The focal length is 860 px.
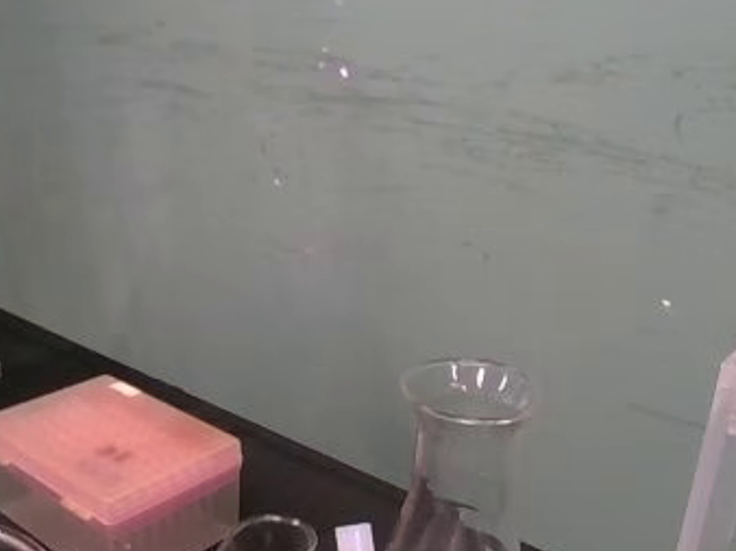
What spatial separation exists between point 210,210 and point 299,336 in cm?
17.5

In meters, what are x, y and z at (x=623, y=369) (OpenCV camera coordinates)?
(0.202, 0.075, 0.682)

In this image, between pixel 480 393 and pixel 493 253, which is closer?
pixel 480 393

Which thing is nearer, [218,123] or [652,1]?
[652,1]

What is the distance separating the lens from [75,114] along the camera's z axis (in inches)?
42.17

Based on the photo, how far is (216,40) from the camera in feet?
2.914

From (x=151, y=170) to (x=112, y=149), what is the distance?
0.075 metres

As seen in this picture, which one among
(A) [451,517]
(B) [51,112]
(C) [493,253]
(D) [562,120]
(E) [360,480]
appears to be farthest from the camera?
(B) [51,112]

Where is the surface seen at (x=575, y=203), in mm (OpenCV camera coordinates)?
(160, -54, 681)

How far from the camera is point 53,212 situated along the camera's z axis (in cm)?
115.1

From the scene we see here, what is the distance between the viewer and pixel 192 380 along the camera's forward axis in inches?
41.01

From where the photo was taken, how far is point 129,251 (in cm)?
106.3

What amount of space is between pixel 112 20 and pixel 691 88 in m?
0.647

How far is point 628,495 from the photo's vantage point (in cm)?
70.1

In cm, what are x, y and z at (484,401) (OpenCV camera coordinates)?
(3.7, 4.0, 27.0)

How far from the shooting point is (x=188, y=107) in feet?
3.073

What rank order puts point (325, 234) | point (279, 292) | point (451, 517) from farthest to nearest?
point (279, 292) > point (325, 234) > point (451, 517)

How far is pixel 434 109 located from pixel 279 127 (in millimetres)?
183

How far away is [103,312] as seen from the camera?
113.1cm

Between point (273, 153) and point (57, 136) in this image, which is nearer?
point (273, 153)

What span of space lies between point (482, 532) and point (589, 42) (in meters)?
0.470

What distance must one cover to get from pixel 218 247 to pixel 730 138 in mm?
544

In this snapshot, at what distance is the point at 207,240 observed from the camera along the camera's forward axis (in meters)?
0.965
